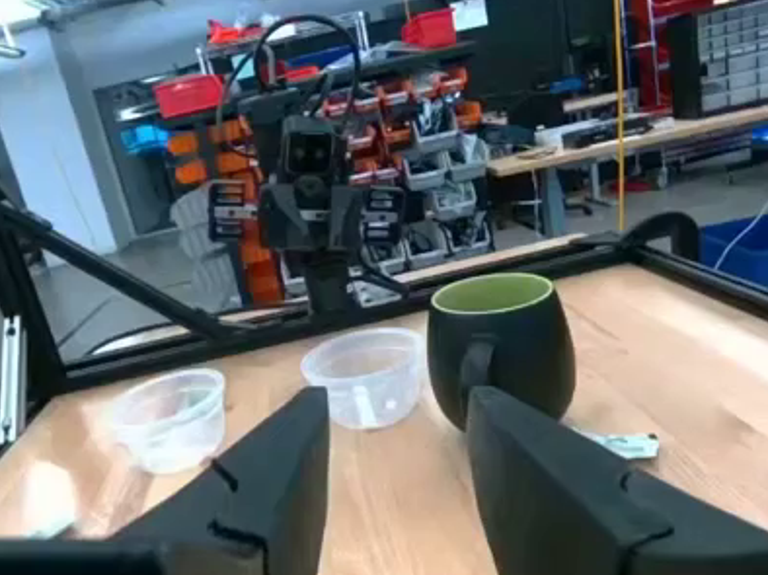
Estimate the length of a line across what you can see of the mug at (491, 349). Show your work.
Actual span ≈ 9.5 cm
Edge pixels: (427, 356), (572, 341)
Span in the image = sqrt((572 - 427)^2 + (356 - 341)^2) = 146 px
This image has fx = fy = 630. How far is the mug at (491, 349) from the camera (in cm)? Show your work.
Distance from the camera = focal length * actual span / span in the image = 630 * 9.5 / 146 = 41.0 cm
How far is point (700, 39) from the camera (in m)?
2.232
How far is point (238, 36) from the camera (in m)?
2.862
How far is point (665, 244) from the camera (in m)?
0.748
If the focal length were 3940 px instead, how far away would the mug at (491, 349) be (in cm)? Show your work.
Distance from the camera = focal length * actual span / span in the image = 3940 * 9.5 / 146 = 256.4 cm
